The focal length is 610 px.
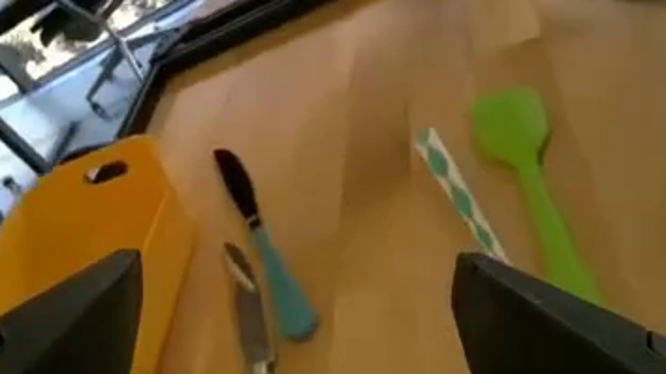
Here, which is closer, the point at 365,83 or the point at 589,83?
the point at 589,83

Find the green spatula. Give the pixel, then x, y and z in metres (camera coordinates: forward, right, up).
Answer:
(531, 185), at (0.339, 0.102, 0.001)

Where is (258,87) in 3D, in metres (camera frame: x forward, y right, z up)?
(0.574, -0.071, 0.095)

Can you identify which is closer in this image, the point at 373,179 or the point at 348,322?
the point at 348,322

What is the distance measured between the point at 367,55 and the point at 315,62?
56mm

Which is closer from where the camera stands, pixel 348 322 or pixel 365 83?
pixel 348 322

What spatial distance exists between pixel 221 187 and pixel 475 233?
8.85 inches

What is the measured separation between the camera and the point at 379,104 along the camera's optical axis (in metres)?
0.458

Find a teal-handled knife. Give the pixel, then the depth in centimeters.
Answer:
(286, 294), 36.7 centimeters

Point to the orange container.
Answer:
(74, 258)

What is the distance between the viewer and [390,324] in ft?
1.055

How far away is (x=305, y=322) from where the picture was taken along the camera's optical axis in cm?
34.4

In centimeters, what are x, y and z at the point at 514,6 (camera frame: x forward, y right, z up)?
(46.1, 12.9, 13.1)

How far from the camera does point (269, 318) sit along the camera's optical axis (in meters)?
0.363

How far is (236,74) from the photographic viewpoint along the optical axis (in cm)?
61.8

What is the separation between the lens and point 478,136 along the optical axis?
0.384 m

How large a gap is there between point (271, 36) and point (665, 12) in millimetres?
362

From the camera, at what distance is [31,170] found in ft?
9.658

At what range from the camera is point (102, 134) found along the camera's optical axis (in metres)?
2.804

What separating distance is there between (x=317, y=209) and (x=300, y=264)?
4.4cm
